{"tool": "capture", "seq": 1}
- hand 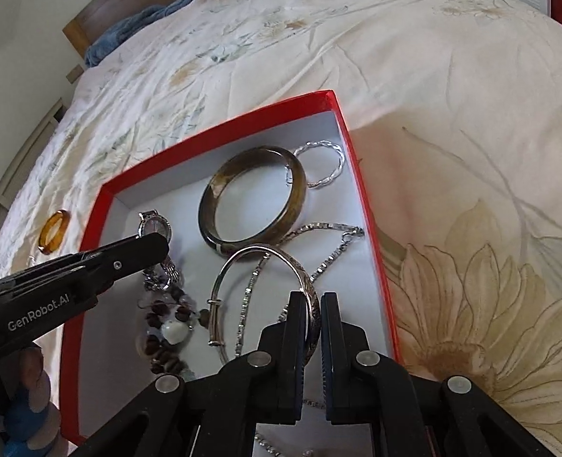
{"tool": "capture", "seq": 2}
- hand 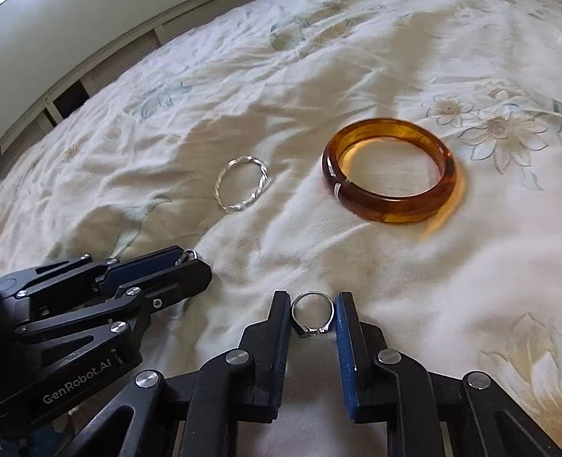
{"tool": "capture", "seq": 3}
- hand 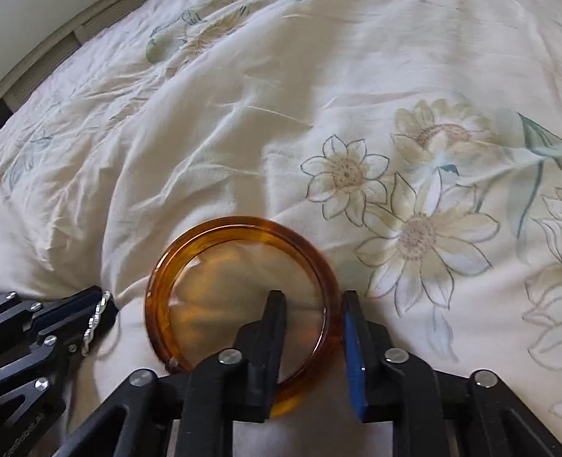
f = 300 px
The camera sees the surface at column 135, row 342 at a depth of 10.6 cm.
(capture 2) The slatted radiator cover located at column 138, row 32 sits 108.3 cm from the camera.
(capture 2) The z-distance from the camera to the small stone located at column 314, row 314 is 12.2 cm.
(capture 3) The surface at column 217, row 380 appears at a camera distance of 6.6 cm.
